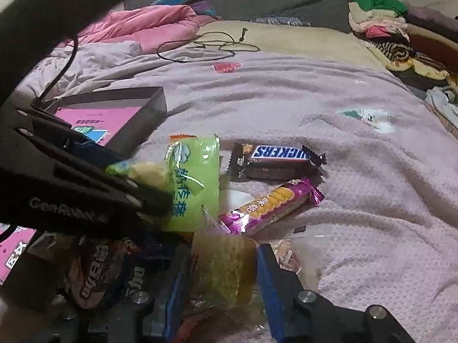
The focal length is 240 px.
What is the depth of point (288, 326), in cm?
6.6
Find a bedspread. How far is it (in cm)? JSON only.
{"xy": [408, 231], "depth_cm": 16.0}
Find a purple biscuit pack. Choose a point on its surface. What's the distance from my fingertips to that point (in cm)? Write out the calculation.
Where the fingertips would meet: pixel (226, 255), depth ~ 12.9 cm
Purple biscuit pack: pixel (265, 210), depth ~ 16.1 cm
Forward = object depth - fingertip depth = 16.1 - 12.9 = 3.2 cm
Right of the fingertips ~ 2.6 cm
Down from the fingertips ~ -2.3 cm
Total distance = sqrt(forward**2 + right**2 + down**2) = sqrt(3.2**2 + 2.6**2 + (-2.3)**2) = 4.7 cm
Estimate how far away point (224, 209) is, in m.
0.178
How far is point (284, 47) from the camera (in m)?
0.703
